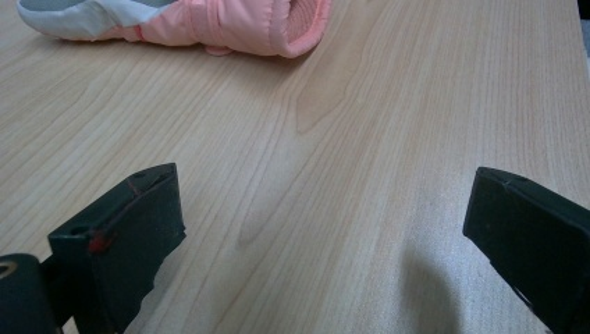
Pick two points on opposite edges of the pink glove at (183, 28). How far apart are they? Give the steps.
Actual size ≈ 18.5 cm
Edges: (34, 28), (324, 28)
Apparent size = 324 − 34 = 290 px
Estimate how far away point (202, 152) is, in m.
0.141
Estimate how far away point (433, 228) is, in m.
0.113
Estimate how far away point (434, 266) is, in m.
0.105
